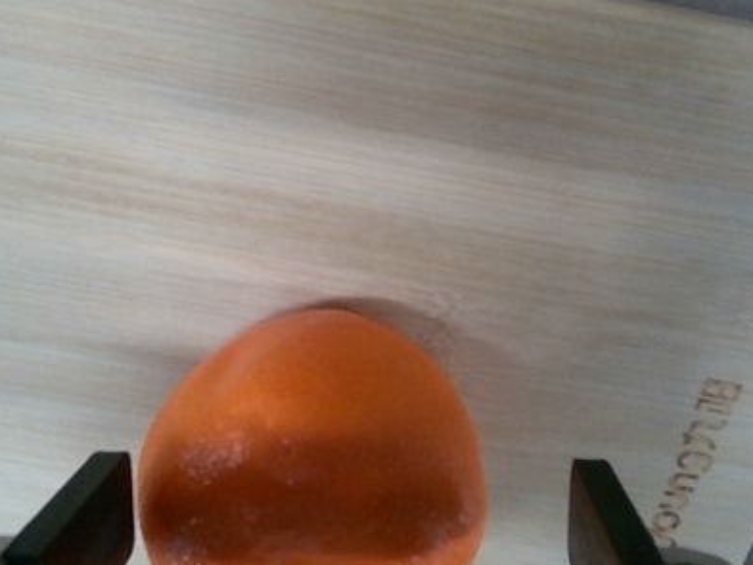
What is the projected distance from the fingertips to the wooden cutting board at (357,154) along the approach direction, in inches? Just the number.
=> 0.4
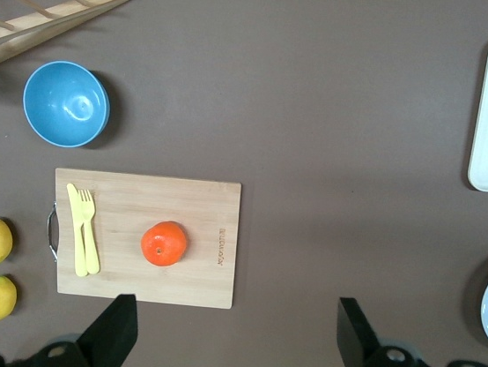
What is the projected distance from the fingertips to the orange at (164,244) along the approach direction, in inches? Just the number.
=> 15.4
